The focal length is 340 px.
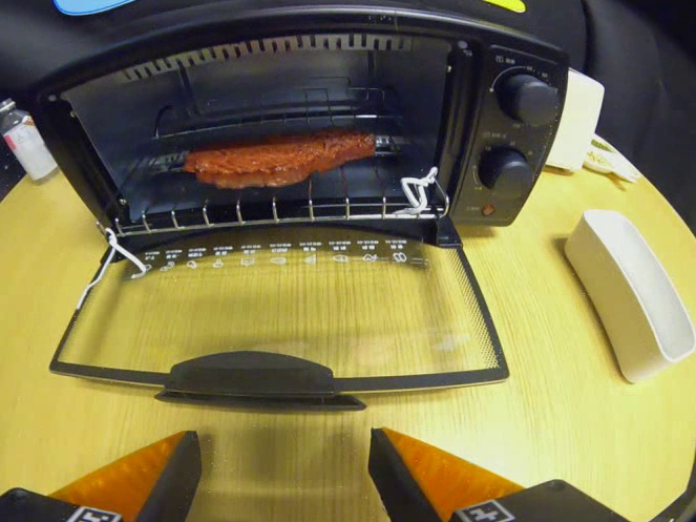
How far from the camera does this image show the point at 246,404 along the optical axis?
0.590 ft

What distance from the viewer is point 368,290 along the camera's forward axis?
0.24m

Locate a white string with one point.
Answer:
(142,267)

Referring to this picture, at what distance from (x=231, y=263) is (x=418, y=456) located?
212 mm

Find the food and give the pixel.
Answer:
(278,159)

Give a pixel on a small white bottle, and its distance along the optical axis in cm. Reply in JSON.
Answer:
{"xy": [27, 142], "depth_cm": 33.1}

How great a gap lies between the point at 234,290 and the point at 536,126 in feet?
0.83

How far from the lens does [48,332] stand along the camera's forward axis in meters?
0.21

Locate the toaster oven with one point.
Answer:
[290, 119]

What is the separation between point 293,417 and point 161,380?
0.276 feet

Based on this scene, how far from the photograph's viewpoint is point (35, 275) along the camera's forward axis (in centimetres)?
25.5

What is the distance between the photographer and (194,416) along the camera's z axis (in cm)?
17.4

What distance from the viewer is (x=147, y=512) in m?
0.06

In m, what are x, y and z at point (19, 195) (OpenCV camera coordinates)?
(-0.560, -0.163, 0.389)

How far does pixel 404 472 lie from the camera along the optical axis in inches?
3.88

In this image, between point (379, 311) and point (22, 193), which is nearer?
point (379, 311)

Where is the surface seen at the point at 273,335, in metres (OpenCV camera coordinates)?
(-0.048, 0.055, 0.215)

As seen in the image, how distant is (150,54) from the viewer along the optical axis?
0.14 meters

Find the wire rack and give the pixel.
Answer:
(278, 208)

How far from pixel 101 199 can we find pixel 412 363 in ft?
0.88

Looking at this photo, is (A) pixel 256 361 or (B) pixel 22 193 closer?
(A) pixel 256 361

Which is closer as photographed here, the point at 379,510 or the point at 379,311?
the point at 379,510

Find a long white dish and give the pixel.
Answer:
(629,294)
